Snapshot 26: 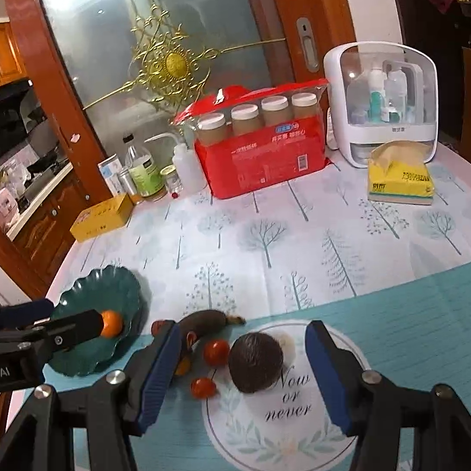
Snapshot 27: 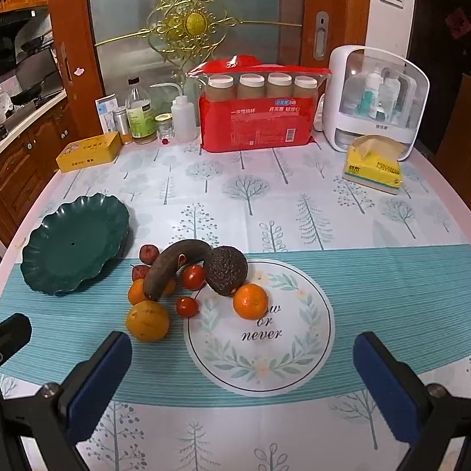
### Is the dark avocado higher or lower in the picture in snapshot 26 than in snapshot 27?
Lower.

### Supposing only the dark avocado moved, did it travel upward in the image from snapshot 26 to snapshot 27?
Yes.

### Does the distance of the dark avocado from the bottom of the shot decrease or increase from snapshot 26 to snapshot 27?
Increase.

